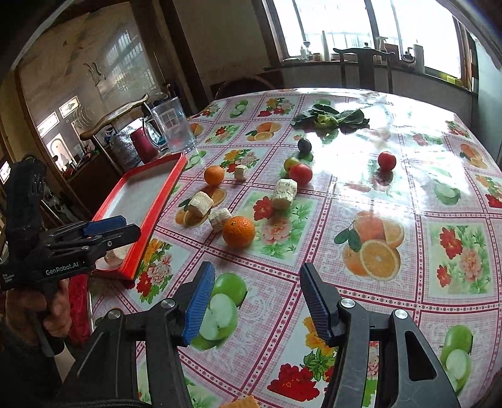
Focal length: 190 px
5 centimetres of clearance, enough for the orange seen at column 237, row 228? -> Yes
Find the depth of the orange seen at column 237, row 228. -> Roughly 20.3 centimetres
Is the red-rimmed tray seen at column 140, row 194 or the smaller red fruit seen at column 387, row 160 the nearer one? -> The smaller red fruit
